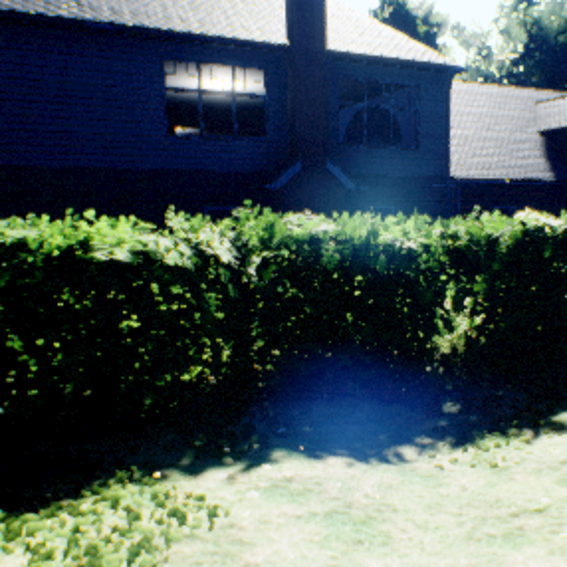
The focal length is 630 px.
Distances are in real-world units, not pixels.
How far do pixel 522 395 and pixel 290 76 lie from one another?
12235 millimetres

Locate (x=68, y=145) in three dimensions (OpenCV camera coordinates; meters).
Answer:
(-5.14, -3.35, 16.49)

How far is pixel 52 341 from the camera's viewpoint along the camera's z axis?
738 centimetres

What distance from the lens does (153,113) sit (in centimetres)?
1711

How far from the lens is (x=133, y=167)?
17.1 m

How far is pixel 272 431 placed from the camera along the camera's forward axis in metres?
7.04

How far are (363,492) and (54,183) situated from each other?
13177 millimetres

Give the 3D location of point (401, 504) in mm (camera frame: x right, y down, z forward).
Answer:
(1052, 1946, 5425)

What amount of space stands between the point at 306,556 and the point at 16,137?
14.3 m

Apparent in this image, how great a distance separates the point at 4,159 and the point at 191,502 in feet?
42.2

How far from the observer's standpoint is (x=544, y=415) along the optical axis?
25.6 ft

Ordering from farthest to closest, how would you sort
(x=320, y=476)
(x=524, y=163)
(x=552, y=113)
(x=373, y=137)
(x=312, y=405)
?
(x=373, y=137) → (x=552, y=113) → (x=524, y=163) → (x=312, y=405) → (x=320, y=476)

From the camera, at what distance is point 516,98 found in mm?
26429

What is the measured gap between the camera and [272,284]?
8262 mm

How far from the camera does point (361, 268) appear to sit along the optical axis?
28.6 feet

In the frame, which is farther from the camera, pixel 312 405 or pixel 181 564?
pixel 312 405

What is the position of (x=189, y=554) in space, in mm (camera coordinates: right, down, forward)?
(-661, 1970, 4666)

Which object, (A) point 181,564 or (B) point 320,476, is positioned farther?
(B) point 320,476

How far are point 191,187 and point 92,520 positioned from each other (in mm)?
13106

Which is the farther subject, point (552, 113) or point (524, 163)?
point (552, 113)

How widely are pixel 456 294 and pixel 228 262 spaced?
346 centimetres

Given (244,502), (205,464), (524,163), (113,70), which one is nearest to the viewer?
(244,502)

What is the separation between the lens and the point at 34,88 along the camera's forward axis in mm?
16133
